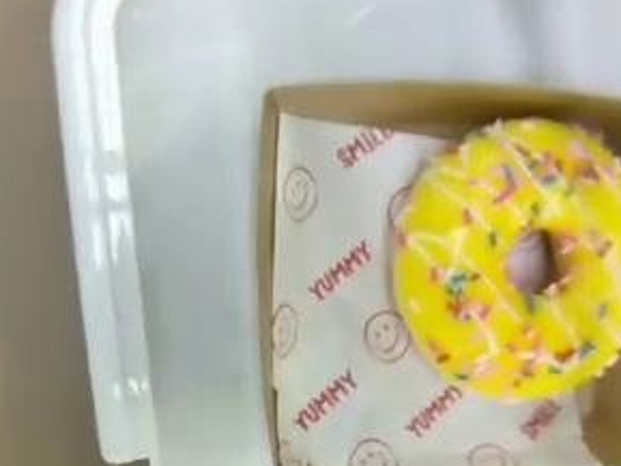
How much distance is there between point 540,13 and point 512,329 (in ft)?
0.37

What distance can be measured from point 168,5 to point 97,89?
3.7cm

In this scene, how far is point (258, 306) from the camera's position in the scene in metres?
0.26

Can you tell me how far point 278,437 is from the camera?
0.802 feet

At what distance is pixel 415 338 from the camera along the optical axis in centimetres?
25.2

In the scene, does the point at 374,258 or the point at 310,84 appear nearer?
the point at 310,84

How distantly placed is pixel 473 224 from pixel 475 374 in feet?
0.16

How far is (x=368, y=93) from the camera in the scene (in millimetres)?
243

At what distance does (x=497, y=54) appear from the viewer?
26.7 cm

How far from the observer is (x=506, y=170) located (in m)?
0.24

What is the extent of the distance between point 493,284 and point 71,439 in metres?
0.15

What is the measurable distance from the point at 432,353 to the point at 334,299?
0.126 ft

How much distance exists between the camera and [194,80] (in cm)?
24.8

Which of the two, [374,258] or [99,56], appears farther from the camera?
[374,258]

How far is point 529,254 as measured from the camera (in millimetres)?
260

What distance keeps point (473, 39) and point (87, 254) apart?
0.15 meters

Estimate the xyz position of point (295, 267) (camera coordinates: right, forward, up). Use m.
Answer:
(-0.005, 0.260, -0.011)

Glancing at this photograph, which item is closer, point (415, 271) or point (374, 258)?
point (415, 271)

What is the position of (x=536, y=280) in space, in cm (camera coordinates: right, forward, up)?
(7.8, 26.2, -1.4)

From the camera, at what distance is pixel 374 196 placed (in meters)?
0.26

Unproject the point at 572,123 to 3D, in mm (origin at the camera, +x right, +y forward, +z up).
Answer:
(90, 258, 39)
